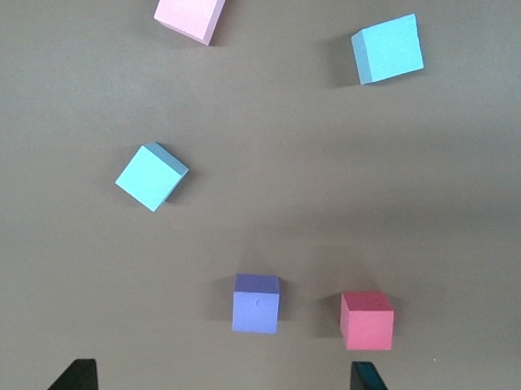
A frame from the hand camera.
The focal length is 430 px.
* **the purple cube at pixel <255, 297> grasp width:** 5.9cm
* **the light blue block at pixel <154, 172> distance from the purple cube at pixel <255, 297>:** 20.8cm
* **the light blue block at pixel <154, 172> camera depth:** 52.8cm
